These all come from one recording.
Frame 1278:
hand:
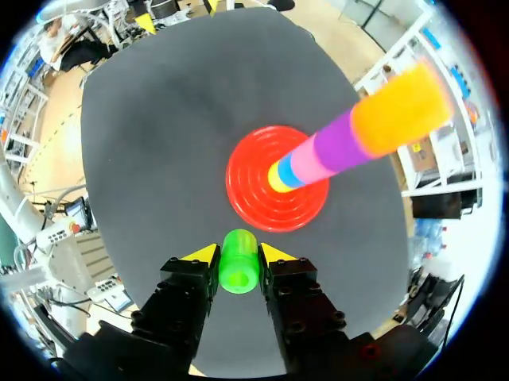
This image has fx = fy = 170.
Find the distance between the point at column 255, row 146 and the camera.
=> Around 25.2 cm.
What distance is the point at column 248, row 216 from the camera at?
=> Estimated at 24.1 cm.
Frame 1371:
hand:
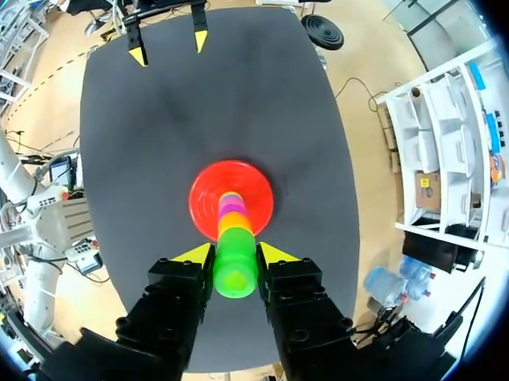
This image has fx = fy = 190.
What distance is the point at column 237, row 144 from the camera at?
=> Somewhere near 37.7 cm.
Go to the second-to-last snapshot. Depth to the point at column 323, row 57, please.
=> It's roughly 30.5 cm from the lens.
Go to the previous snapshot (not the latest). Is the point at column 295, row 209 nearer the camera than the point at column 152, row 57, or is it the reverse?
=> The nearer one is the point at column 295, row 209.
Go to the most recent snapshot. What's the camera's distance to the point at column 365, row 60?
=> Its depth is about 115.4 cm.
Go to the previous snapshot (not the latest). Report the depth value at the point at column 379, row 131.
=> Maybe 5.8 cm.
